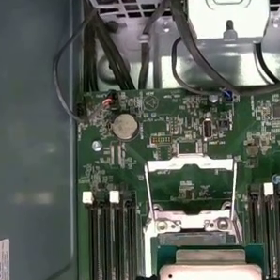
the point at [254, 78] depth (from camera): 0.301 m
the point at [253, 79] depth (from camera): 0.301 m
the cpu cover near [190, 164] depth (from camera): 0.294 m
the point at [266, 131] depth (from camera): 0.283 m
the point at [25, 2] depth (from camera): 0.227 m
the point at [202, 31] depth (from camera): 0.216 m
